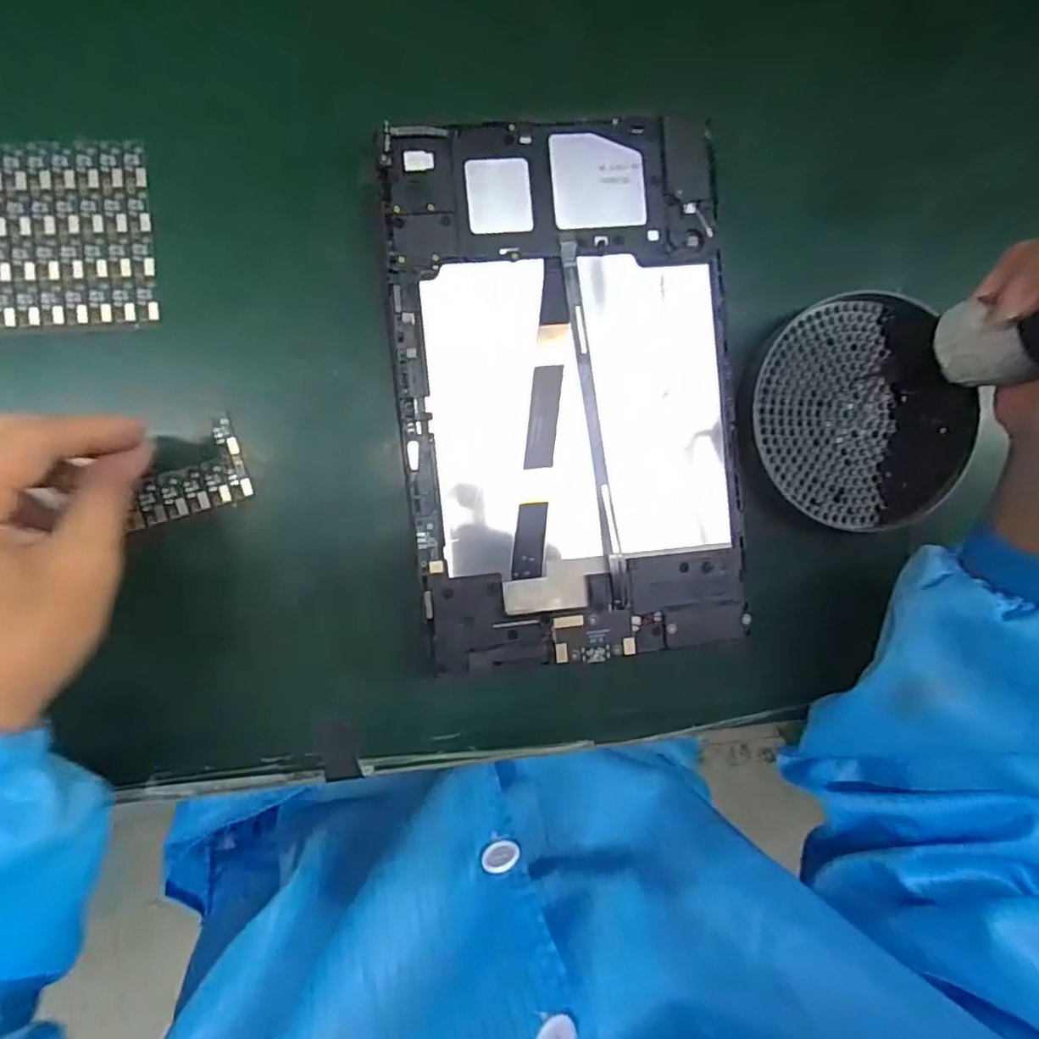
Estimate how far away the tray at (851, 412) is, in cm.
29.8
